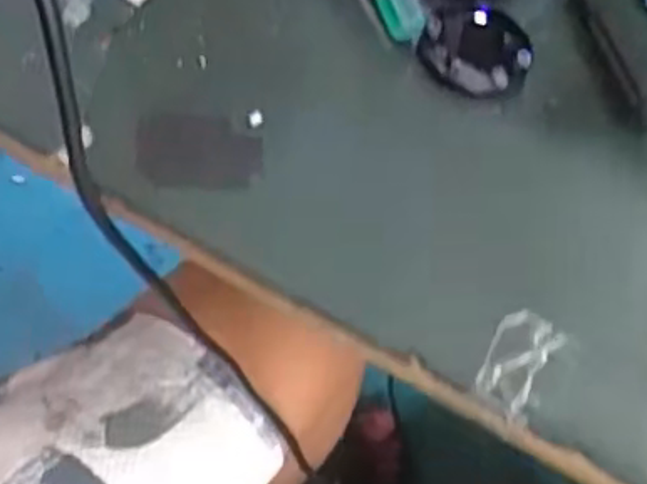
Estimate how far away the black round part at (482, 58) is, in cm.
32.3
